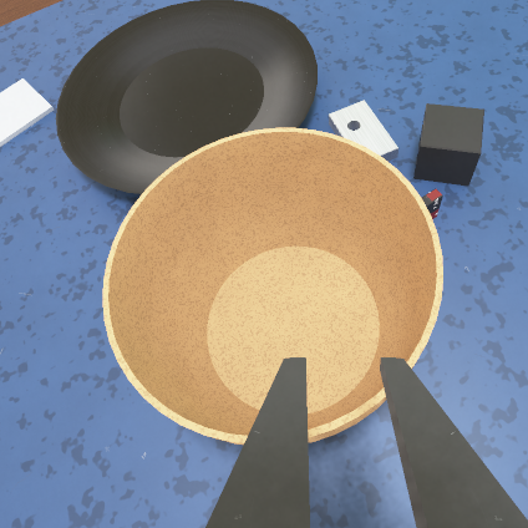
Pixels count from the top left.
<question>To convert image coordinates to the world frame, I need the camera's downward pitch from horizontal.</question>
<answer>63 degrees</answer>
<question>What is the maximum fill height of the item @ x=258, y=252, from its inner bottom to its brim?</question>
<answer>10.9 centimetres</answer>
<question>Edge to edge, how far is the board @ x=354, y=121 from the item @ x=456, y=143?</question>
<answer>1.6 centimetres</answer>
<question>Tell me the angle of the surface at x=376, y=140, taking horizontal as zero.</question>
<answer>0 degrees</answer>
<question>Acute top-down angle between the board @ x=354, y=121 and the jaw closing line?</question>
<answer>67 degrees</answer>
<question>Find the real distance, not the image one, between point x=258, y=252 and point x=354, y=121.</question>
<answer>14.8 centimetres</answer>
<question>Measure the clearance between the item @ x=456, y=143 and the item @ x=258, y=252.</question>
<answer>7.7 centimetres</answer>
